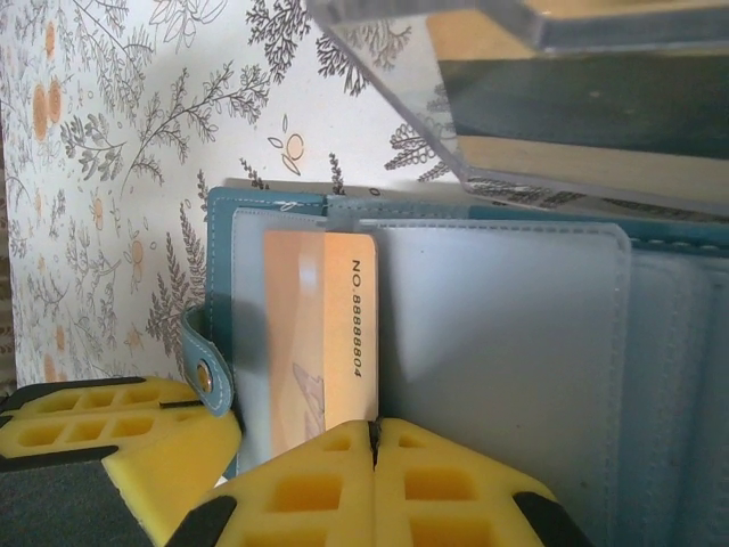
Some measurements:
For the jaws to point directly at the orange-brown card at pixel (320, 274), the camera frame direction is up.
The horizontal offset in the image from the tool tip to the orange-brown card at pixel (320, 274) is 12 millimeters to the left.
The orange-brown card at pixel (320, 274) lies ahead of the gripper tips, along the gripper axis, by 23 millimeters.
